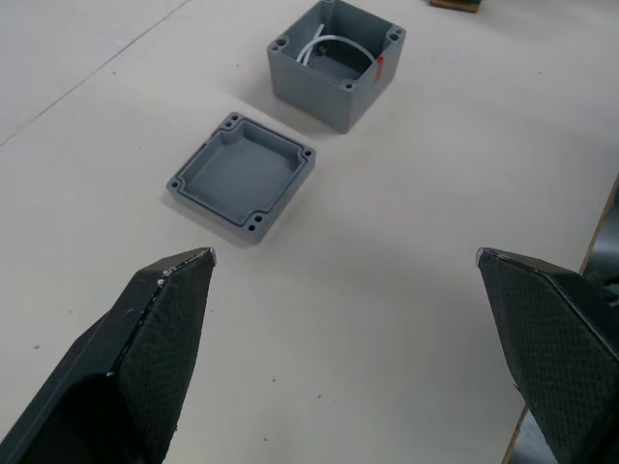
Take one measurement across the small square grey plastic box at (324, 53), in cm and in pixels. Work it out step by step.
Real span ≈ 8.7 cm
Opposite edges: (284, 32), (385, 87)
Span in the image = √((385 − 284)² + (87 − 32)²) = 115 px
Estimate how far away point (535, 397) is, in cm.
7.5
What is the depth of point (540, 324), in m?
0.074
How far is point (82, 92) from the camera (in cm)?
31.5
